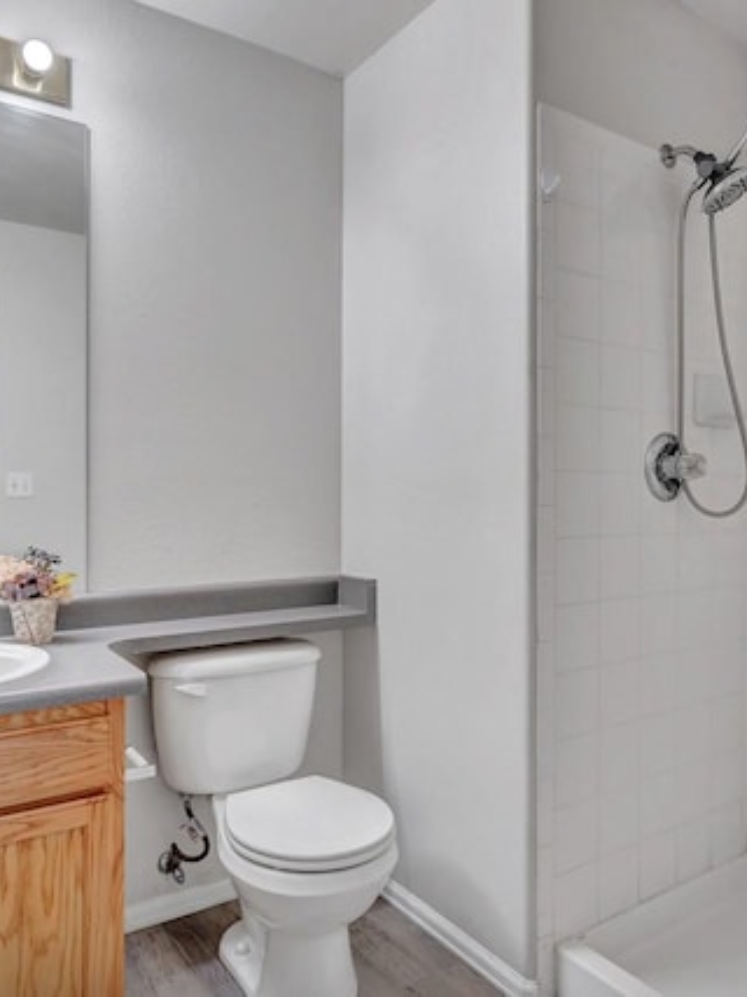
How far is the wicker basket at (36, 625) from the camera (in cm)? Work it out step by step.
Opposite edges: (7, 605), (59, 605)
Real size: about 11.8 cm
Size in pixels = 59 - 7 = 52 px
Focal length: about 790 px
Distance from the camera = focal length * real size / size in pixels = 790 * 11.8 / 52 = 179.3 cm
